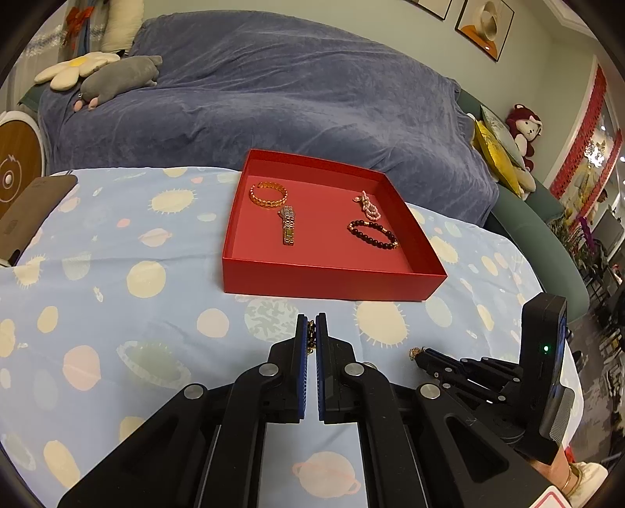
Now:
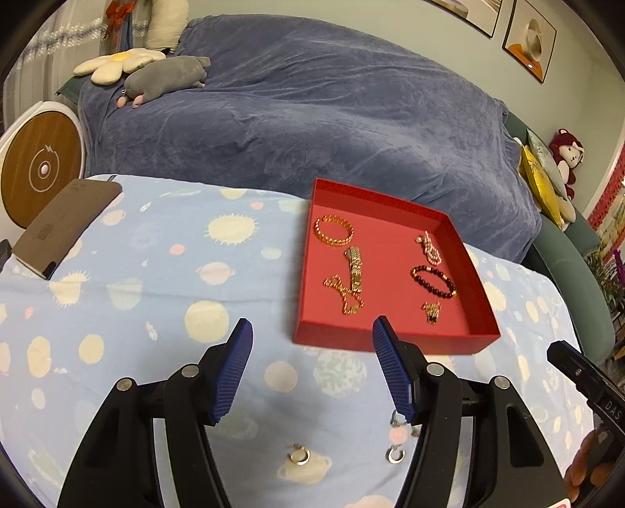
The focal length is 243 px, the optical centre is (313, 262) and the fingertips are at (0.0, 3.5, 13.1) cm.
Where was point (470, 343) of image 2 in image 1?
[413, 285]
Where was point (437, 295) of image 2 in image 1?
[377, 246]
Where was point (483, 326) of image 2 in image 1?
[428, 270]
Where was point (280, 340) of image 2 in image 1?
[212, 290]
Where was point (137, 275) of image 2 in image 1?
[88, 249]
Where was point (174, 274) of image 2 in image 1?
[119, 243]
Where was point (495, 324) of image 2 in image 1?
[440, 268]
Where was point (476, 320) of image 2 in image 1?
[420, 266]
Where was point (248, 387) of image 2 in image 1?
[180, 335]
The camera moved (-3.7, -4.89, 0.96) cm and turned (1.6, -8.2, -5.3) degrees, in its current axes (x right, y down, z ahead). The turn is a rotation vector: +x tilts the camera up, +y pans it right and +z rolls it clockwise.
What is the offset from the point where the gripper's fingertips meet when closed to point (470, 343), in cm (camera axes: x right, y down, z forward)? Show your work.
Match in image 1: (413, 285)
Lens distortion: too large to triangulate
Depth: about 22.4 cm
Right of the camera: about 18.0 cm
Down from the camera: about 9.3 cm
From the fingertips = (right, down, depth) - fingertips = (18.0, 9.3, 22.4) - (0.0, 3.5, 13.1) = (18.0, 5.8, 9.3) cm
Is that point where the fingertips would close? no
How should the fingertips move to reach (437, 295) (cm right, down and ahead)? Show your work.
Match in image 1: (377, 246)
Lens distortion: too large to triangulate
Depth: about 30.7 cm
Right of the camera: about 17.4 cm
Down from the camera: about 4.6 cm
From the fingertips = (right, down, depth) - fingertips = (17.4, 4.6, 30.7) - (0.0, 3.5, 13.1) = (17.4, 1.1, 17.6) cm
Is that point where the fingertips would close? no
